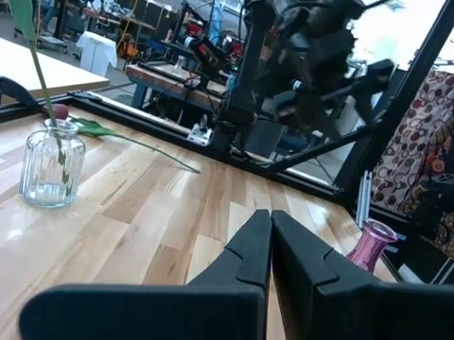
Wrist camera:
On the wrist cam picture, the pink vase is away from where the fingers aim, vertically, by eighty-three millimetres down.
On the wrist cam picture, the leaf at x=26, y=15 is away from where the fingers aim, vertically, by ninety-seven millimetres up.
In the pointing direction, the distance still to close between the jaws and the leaf at x=26, y=15 is two hundred twenty-five millimetres.
